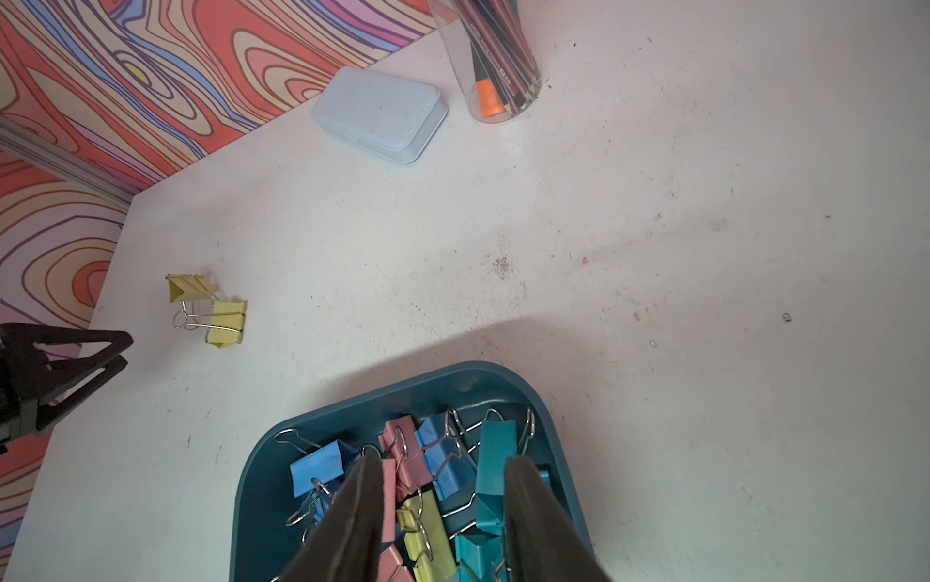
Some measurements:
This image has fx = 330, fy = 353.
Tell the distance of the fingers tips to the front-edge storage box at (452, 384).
Close to 5.6 in.
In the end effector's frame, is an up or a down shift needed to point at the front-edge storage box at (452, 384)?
Shift down.
